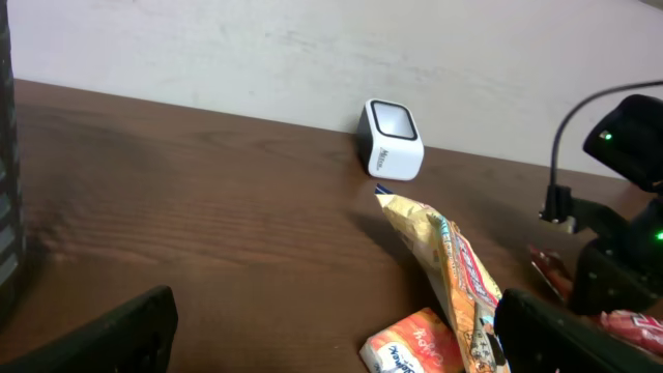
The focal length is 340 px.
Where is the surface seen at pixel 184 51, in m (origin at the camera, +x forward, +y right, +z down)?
(0.518, -0.231, -0.211)

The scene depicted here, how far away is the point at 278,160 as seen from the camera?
494mm

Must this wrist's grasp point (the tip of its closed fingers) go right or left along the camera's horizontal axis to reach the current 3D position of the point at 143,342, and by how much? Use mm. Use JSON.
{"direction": "left", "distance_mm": 45}

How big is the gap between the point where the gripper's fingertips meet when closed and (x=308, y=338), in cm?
19.9

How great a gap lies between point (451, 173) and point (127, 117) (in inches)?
21.13

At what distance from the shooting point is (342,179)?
1.633 ft

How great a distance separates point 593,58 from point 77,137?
2.897 ft

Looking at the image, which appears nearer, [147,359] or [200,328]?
[147,359]

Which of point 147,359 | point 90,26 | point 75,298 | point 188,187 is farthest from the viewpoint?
point 90,26

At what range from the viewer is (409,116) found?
557mm

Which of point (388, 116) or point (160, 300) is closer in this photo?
point (160, 300)

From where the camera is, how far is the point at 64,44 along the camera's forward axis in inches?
19.04

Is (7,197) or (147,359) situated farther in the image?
(7,197)

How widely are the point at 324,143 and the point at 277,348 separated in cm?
38.2

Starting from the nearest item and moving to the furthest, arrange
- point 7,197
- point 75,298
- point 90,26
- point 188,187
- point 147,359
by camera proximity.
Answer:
point 147,359
point 7,197
point 75,298
point 188,187
point 90,26

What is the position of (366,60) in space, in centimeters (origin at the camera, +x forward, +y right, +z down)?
(57.6, 5.5, -21.7)

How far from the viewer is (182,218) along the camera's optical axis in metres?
0.347

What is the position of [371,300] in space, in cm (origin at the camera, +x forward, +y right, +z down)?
(32.2, 3.6, 10.9)

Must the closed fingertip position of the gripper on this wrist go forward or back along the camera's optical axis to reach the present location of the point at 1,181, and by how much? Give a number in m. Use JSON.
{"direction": "forward", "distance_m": 0.083}

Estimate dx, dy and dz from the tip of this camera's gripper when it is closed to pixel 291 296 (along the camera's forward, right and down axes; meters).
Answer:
(0.206, -0.037, 0.065)

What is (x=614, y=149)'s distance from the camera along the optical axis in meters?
0.302

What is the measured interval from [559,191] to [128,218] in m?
0.457

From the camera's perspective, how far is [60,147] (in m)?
0.388

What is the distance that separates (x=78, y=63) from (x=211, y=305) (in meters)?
0.460

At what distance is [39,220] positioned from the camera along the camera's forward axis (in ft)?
0.978

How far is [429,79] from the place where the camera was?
61.5 cm

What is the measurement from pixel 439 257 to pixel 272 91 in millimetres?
418
